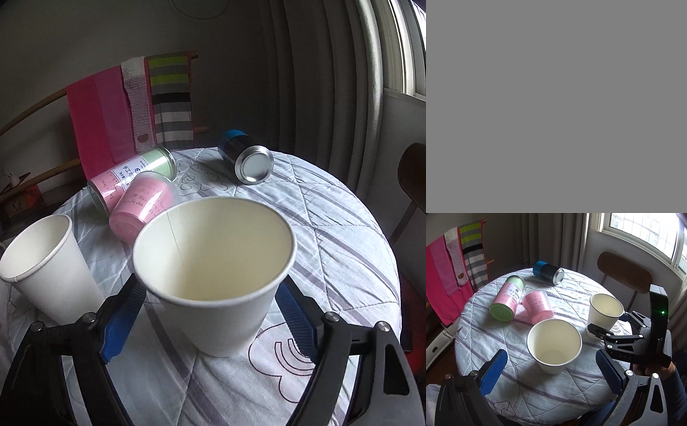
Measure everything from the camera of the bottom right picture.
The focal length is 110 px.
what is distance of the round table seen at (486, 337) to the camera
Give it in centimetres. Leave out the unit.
22.5
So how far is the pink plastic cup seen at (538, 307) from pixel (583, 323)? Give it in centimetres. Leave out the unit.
12.2
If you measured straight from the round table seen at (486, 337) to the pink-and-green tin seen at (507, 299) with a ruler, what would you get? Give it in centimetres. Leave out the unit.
10.8
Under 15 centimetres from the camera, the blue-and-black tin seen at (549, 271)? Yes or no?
No
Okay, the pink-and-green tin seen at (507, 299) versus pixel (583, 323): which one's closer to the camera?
pink-and-green tin seen at (507, 299)
